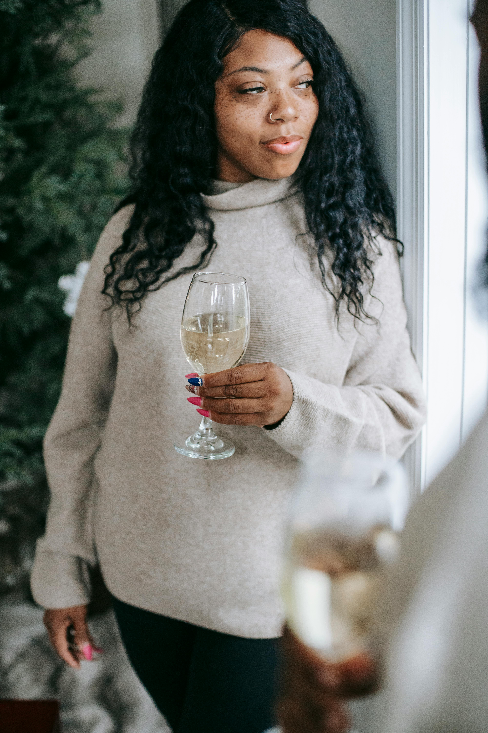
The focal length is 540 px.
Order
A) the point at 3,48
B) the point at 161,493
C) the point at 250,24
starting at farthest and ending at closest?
1. the point at 3,48
2. the point at 161,493
3. the point at 250,24

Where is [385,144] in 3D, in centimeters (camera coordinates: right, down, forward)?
(23, -37, 90)

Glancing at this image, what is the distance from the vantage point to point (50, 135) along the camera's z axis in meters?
1.69

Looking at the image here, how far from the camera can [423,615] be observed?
0.96 feet

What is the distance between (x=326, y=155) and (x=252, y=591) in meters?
0.74

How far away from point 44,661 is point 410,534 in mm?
1909

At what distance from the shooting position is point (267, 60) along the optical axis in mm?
804

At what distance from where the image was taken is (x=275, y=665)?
0.94 m

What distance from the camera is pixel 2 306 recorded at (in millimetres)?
1800

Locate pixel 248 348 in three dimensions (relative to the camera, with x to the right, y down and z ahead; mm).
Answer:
(7, -30, 902)

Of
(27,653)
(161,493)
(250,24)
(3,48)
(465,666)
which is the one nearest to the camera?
(465,666)

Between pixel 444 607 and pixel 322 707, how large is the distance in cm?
11

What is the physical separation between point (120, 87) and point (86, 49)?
229mm

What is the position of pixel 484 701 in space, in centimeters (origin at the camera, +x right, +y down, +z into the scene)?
(13, 18, 30)

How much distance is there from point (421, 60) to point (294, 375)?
498 millimetres

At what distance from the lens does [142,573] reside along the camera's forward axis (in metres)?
0.98

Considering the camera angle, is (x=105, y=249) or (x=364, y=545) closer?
(x=364, y=545)

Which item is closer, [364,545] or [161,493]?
[364,545]

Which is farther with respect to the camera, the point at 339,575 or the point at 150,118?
the point at 150,118

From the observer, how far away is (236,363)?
2.46 ft

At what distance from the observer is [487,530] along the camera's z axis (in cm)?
28

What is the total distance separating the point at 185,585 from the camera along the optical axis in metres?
0.94

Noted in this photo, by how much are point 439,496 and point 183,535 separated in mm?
705
